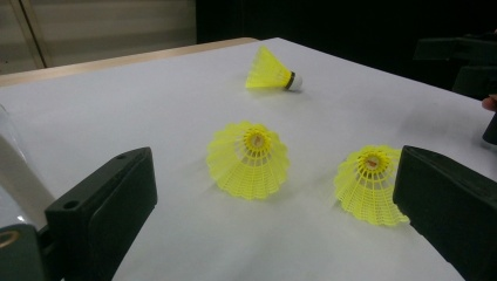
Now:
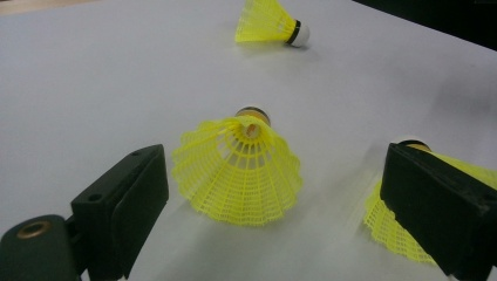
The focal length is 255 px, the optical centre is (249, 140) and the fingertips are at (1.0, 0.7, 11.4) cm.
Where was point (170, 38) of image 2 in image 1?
[196, 86]
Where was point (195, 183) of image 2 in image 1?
[220, 171]
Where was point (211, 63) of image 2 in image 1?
[228, 102]
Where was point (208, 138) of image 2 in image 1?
[228, 142]
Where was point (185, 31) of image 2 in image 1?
[208, 81]
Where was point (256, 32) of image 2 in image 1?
[261, 80]
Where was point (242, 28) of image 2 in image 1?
[251, 78]
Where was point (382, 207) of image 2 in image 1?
[351, 191]
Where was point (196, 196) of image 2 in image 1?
[220, 180]
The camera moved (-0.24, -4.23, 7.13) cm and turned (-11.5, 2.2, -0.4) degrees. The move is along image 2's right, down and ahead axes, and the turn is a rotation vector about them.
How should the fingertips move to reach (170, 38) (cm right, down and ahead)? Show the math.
Same point in image 1: (196, 86)
Lens distortion: small, but the parallax is too slight for a reliable depth
Depth by eye ≈ 28.1 cm
Right of the camera ≈ -8.7 cm
Down from the camera ≈ -11.4 cm
Offset = (right, down, depth) - fingertips = (-8.7, -11.4, 28.1) - (1.0, 0.7, 11.4) = (-9.7, -12.1, 16.7) cm
Between the fingers? no
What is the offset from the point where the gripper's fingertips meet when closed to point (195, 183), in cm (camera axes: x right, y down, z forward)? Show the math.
Same point in image 1: (220, 171)
Lens distortion: small
Without the rotation = (220, 171) rotated by (11.5, -2.2, 0.4) degrees = (210, 119)
Shift in y = 119 - 183 = -64 px
Pixels from centre = 119 - 140 = -21 px
Depth = (focal length × move down - pixels from centre × move ahead) / shift = (255 × (-4.23) - (-21) × 7.13) / (-64) = (-1078.65 - (-149.73)) / (-64) = -928.92 / (-64) = 14.5 cm
Right of the camera = (x - centre x) × depth / focal length = (195 - 249) × 14.5 / 255 = -3.1 cm
Down from the camera = (y - centre y) × depth / focal length = (183 - 140) × 14.5 / 255 = 2.4 cm
Offset = (right, down, depth) - fingertips = (-3.1, 2.4, 14.5) - (1.0, 0.7, 11.4) = (-4.1, 1.7, 3.1) cm
Between the fingers? no
